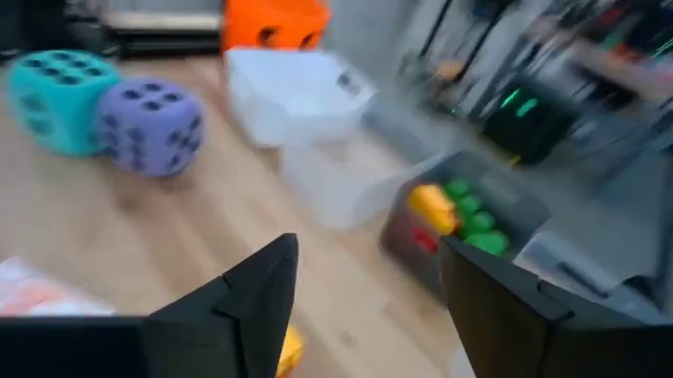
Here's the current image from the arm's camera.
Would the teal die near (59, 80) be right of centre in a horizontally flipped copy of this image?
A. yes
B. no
A

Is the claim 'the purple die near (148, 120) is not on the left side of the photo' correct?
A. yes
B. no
B

